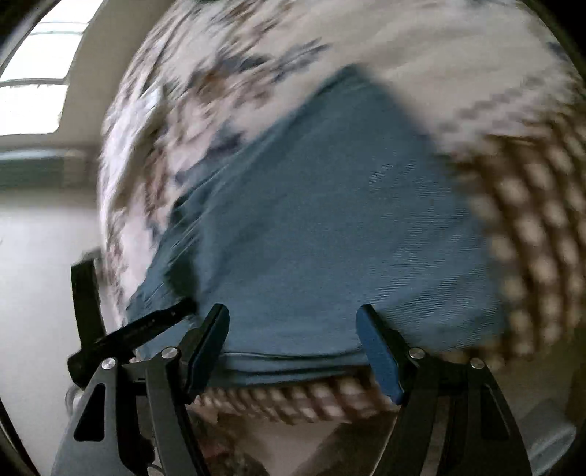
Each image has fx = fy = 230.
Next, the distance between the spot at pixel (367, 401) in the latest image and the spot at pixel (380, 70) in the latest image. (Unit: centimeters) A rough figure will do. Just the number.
31
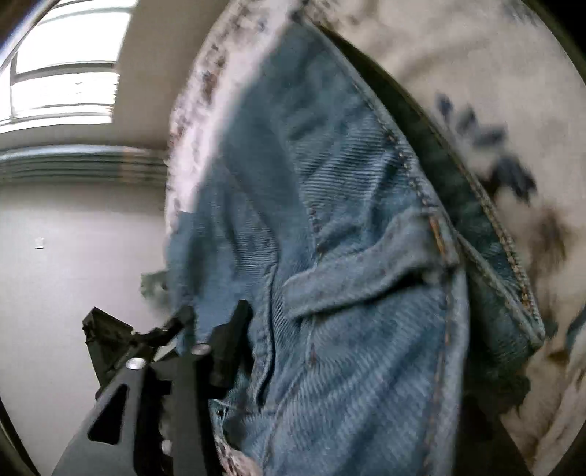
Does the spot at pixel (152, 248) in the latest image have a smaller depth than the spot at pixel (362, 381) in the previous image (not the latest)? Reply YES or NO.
NO
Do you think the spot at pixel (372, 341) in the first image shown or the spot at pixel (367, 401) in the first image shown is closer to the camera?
spot at pixel (372, 341) in the first image shown
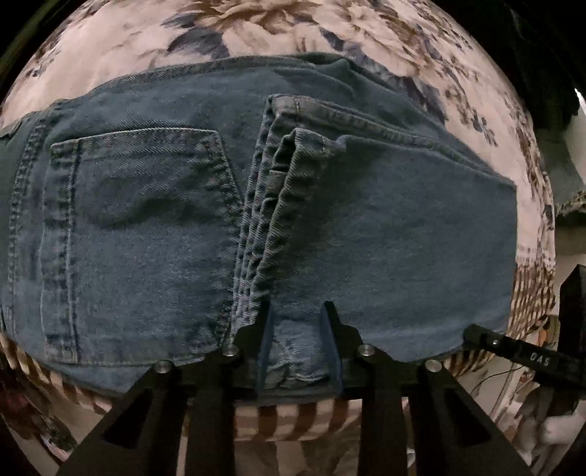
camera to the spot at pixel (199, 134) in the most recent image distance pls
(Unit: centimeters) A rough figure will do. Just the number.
12
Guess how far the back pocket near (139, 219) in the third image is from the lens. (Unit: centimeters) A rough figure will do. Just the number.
12
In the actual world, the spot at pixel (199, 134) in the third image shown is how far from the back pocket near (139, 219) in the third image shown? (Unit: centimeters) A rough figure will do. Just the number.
7
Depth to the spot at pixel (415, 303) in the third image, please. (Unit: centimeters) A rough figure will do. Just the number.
17
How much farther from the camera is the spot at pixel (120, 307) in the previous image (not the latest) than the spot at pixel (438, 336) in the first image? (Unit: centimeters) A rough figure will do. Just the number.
126
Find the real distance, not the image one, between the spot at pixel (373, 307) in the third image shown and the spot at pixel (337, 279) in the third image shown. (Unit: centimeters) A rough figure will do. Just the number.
4
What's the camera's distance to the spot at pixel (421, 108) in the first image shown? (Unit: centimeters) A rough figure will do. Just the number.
14
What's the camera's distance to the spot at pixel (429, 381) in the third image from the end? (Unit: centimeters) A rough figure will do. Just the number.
6
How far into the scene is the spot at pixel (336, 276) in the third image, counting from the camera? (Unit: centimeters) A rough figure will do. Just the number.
15
